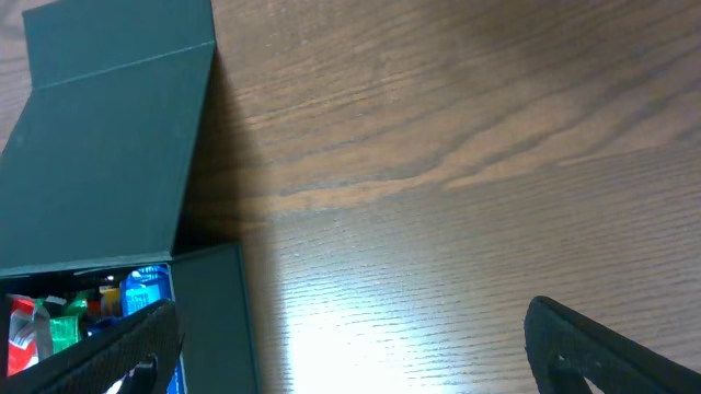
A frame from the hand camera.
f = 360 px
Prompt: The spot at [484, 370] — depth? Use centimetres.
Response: 25.2

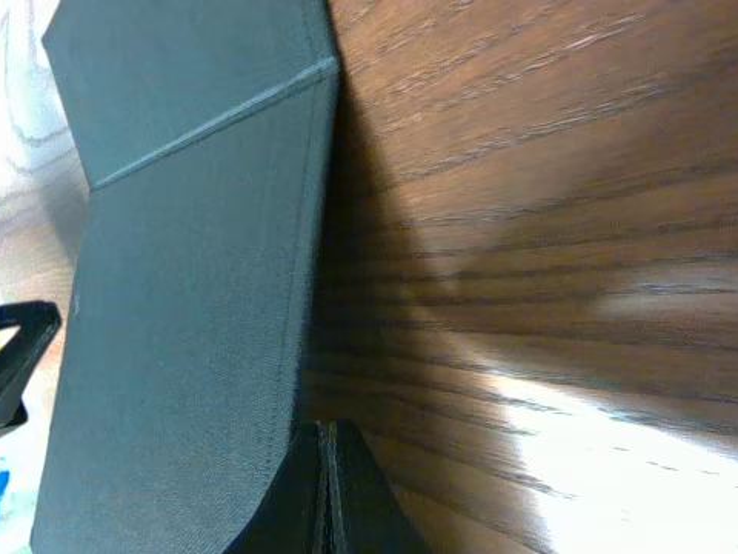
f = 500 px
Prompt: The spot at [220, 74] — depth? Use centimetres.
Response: 13.0

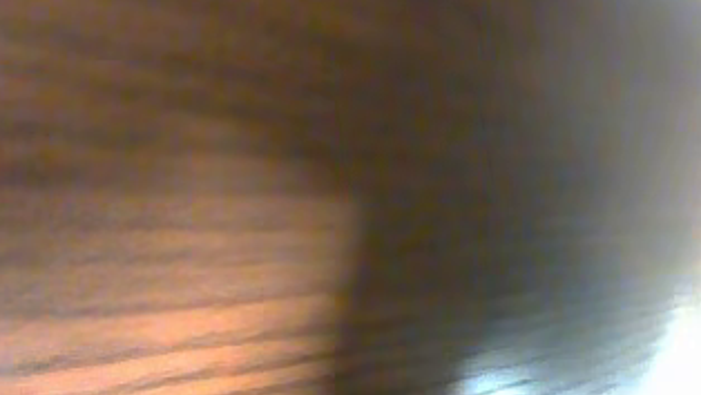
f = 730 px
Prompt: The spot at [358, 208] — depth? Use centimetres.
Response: 13.9

